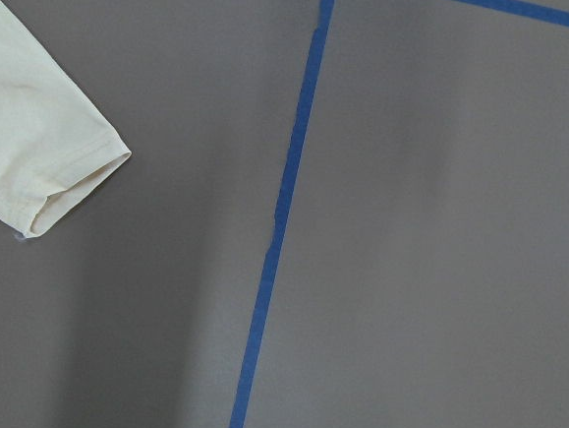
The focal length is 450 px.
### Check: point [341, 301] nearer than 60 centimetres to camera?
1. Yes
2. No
1

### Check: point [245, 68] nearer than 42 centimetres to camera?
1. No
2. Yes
2

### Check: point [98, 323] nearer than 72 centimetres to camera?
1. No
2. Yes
2

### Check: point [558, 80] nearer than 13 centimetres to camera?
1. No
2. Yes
1

